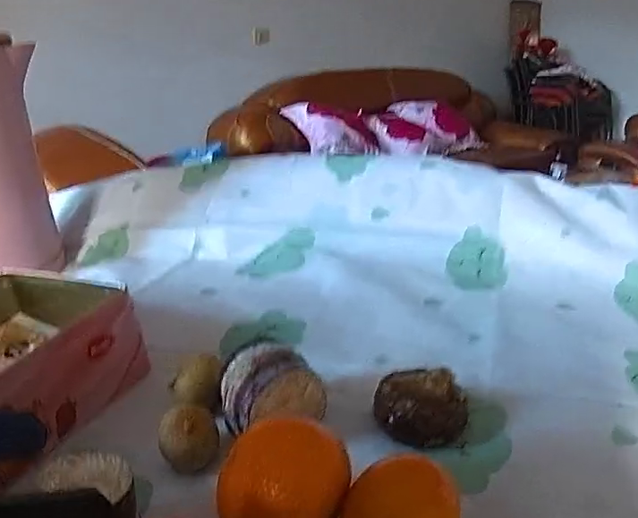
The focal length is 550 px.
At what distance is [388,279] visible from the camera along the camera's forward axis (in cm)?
37.0

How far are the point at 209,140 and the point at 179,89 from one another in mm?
326

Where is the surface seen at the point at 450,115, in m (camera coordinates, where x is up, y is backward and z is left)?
(0.882, -3.153, -0.757)

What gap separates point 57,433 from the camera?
0.227m

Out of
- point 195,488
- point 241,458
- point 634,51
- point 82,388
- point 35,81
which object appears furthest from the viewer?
point 634,51

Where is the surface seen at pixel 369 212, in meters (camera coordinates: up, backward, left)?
(0.037, -0.432, -0.039)

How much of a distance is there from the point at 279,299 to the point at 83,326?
0.141 metres

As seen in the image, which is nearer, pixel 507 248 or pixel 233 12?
pixel 507 248

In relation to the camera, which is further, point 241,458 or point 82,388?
point 82,388

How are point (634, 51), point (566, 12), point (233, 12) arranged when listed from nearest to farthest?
point (233, 12) → point (634, 51) → point (566, 12)

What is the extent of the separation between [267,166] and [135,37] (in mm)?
2411

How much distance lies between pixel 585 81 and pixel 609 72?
345 mm

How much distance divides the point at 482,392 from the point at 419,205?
0.208 meters

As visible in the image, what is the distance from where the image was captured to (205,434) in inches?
8.00

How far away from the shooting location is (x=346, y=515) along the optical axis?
0.148m

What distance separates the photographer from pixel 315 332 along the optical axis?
0.308m

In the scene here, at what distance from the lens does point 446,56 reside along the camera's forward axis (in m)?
3.806

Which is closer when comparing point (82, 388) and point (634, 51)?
point (82, 388)

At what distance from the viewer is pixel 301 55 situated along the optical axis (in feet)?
10.170

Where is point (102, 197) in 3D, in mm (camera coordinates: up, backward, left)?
(71, -524, 215)

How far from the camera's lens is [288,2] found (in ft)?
9.727

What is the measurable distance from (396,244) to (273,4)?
2.915 metres

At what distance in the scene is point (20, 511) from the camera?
0.394 feet
